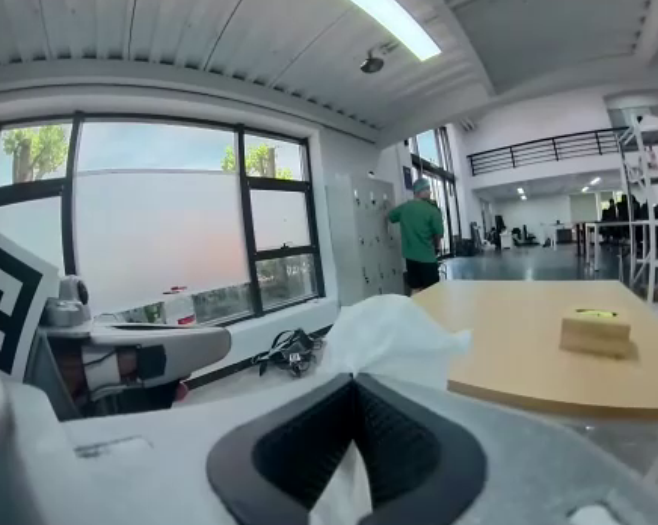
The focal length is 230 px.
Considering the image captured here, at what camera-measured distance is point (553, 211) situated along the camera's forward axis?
360.8 centimetres

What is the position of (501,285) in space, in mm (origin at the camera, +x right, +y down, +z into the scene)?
(883, 124, 979)

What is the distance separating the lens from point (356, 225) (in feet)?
7.970

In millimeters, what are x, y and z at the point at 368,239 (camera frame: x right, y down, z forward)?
(450, -265, 2544)

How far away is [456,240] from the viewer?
4.913 meters

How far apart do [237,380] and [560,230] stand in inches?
252.24

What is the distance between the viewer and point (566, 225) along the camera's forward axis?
342.0cm

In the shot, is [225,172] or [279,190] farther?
[279,190]

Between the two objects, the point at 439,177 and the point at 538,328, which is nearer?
the point at 538,328

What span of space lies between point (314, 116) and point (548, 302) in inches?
112.53

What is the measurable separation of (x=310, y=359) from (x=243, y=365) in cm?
66.0

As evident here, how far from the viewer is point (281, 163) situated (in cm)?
267.4

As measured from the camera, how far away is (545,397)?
0.266 m

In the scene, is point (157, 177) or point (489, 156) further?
point (489, 156)

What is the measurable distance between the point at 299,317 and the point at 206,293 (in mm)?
1009

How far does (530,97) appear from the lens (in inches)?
66.47

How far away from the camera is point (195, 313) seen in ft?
6.716
